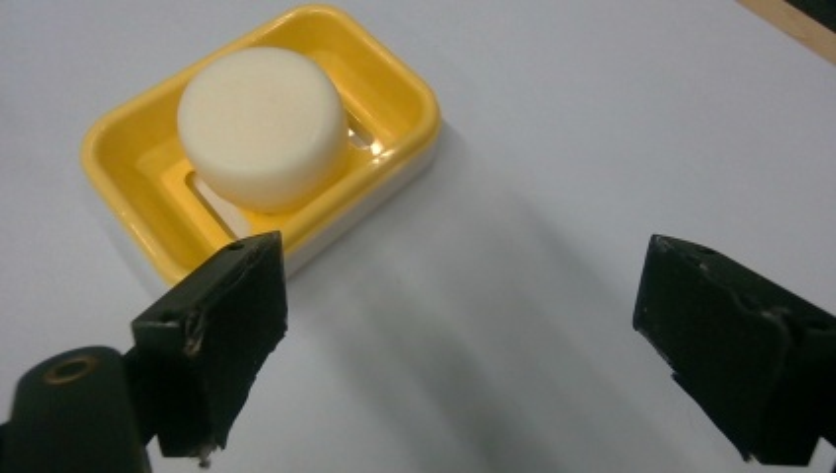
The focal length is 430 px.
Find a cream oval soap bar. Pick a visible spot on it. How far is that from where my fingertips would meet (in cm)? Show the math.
Where the fingertips would meet: pixel (451, 261), depth ≈ 11.2 cm
Cream oval soap bar: pixel (259, 113), depth ≈ 16.1 cm
Forward = object depth − fingertip depth = 16.1 − 11.2 = 4.9 cm
Right of the fingertips ≈ -6.8 cm
Down from the fingertips ≈ -5.3 cm
Total distance = √(forward² + right² + down²) = √(4.9² + (-6.8)² + (-5.3)²) = 9.9 cm
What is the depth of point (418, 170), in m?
0.195
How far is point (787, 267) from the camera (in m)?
0.205
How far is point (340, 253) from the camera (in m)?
0.193
